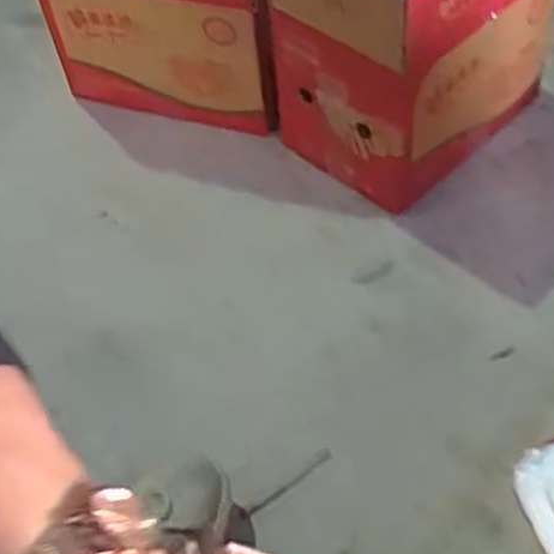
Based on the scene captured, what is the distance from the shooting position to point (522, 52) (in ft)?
3.039

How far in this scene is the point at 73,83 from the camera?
1063 mm

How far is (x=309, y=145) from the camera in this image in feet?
3.221

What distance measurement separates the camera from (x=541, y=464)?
0.494 metres

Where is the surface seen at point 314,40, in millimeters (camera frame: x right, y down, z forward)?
(35, -221, 817)

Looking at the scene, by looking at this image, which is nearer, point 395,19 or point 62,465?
point 62,465

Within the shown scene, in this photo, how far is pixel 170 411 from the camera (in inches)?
34.01

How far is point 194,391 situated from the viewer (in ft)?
2.842

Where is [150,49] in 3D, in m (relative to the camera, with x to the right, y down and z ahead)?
(-0.138, -0.247, 0.960)

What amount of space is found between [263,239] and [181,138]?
0.210 metres

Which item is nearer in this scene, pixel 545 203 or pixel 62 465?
pixel 62 465

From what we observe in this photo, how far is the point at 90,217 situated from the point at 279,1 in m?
0.322

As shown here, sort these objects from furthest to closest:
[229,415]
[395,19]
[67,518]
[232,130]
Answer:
[232,130]
[229,415]
[395,19]
[67,518]

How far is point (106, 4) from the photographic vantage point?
36.29 inches

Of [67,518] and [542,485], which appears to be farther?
[542,485]

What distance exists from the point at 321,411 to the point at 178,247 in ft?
0.790

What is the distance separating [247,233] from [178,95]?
0.639ft

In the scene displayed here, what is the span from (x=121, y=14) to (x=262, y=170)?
23.8 cm

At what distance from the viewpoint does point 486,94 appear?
0.919m

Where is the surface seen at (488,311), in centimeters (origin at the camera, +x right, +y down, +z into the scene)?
(20.7, 3.4, 86.5)

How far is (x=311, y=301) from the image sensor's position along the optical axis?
0.888 m

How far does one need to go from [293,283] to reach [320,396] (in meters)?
0.121

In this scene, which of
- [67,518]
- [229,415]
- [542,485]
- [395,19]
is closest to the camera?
[67,518]
